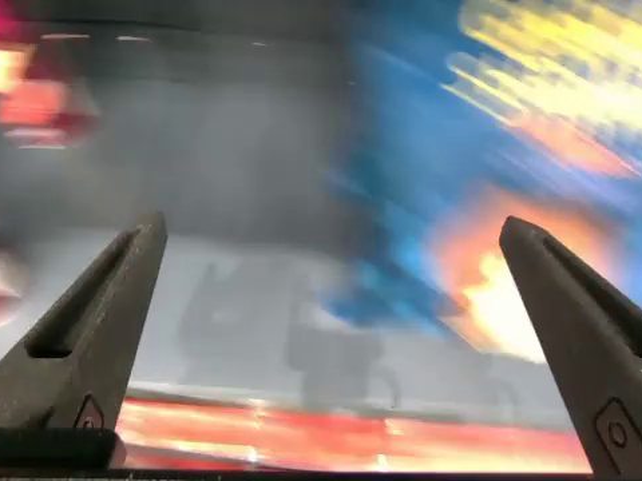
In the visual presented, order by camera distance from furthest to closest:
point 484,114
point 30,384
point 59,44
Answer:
point 59,44, point 484,114, point 30,384

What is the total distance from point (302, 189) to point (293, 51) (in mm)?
132

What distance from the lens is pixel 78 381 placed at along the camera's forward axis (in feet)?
0.239

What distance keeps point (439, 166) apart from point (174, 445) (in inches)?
9.70

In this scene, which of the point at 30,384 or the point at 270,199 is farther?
the point at 270,199

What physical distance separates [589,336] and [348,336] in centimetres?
24.0

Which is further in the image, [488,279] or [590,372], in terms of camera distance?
[488,279]

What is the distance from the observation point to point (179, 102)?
17.09 inches

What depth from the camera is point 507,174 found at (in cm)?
24.6

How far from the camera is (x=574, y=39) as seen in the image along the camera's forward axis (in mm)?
220

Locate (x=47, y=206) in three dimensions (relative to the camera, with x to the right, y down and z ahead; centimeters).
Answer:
(-23.9, -3.0, 37.4)

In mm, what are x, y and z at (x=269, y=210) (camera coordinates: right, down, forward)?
(-44, -26, 374)

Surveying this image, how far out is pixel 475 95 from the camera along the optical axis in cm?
23.4

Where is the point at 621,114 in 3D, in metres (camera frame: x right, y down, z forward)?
(0.154, -0.065, 0.229)

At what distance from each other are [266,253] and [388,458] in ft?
0.564

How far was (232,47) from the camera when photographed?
15.99 inches

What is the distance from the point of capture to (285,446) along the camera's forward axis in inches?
11.42

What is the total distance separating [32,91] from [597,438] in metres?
0.420

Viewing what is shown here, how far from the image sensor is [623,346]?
8.0 centimetres

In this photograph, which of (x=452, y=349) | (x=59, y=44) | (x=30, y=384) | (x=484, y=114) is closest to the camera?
(x=30, y=384)

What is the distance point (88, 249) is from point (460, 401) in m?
0.307

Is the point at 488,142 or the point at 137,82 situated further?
the point at 137,82

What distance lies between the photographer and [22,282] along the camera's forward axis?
0.339 m
